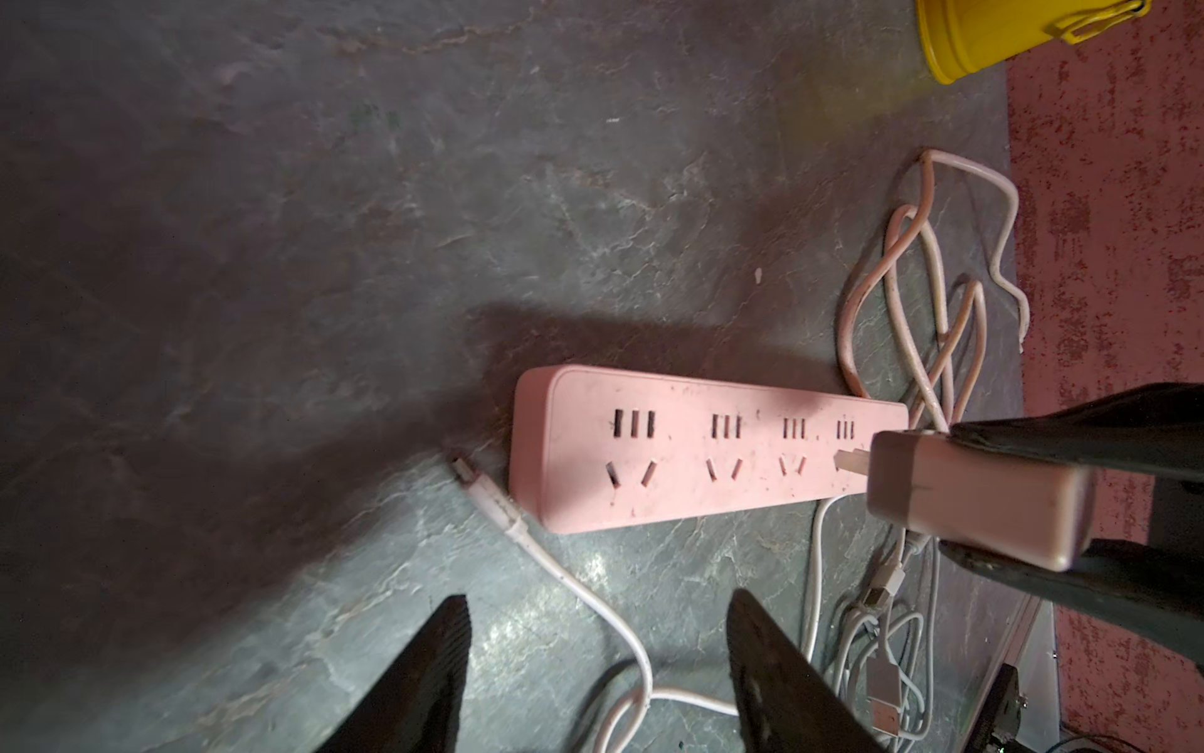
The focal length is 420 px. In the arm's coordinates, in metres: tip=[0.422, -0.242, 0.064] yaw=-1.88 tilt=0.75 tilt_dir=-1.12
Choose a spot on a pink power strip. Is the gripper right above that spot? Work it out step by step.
Pink power strip: pixel (684, 456)
Where the gripper would land: (526, 554)
Gap right in the picture ≈ 0.048 m
Gap up in the picture ≈ 0.026 m
Picture right, in the arm's axes = (cos(yaw), sin(yaw)) = (cos(-1.88), sin(-1.88)) = (-0.304, -0.953)
Picture up, in the arm's axes = (-sin(yaw), cos(yaw)) = (0.953, -0.304)
Move = gap right · picture right + gap up · picture up = 0.048 · (-0.304, -0.953) + 0.026 · (0.953, -0.304) = (0.010, -0.054) m
New position = tip + move = (0.422, -0.242) + (0.010, -0.054) = (0.432, -0.296) m
Distance to move = √(0.010² + (-0.054)²) = 0.055 m
Lined up (within 0.02 m)? 0.055 ≥ 0.02, so no
